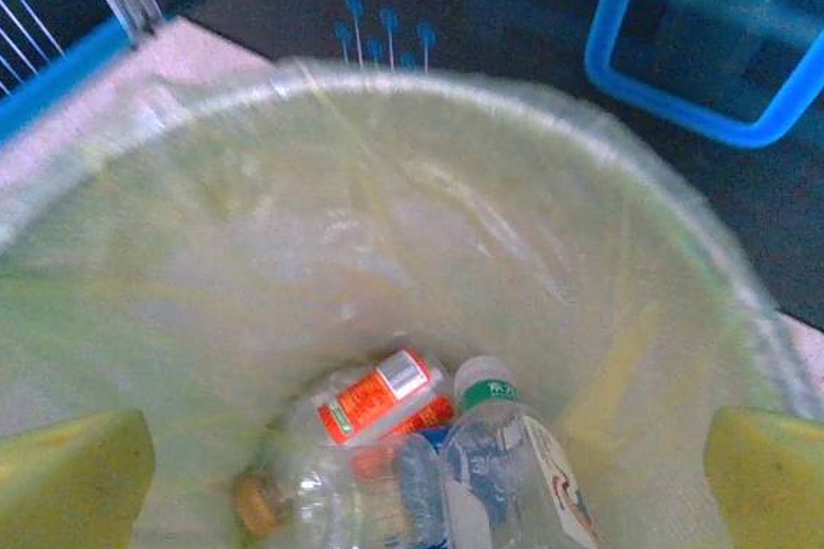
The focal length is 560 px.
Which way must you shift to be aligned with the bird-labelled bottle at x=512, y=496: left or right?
Right
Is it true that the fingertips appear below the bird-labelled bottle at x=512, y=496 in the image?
No
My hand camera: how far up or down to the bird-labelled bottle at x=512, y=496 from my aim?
Down by 16.1 centimeters
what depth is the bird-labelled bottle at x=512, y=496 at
26.6 centimeters
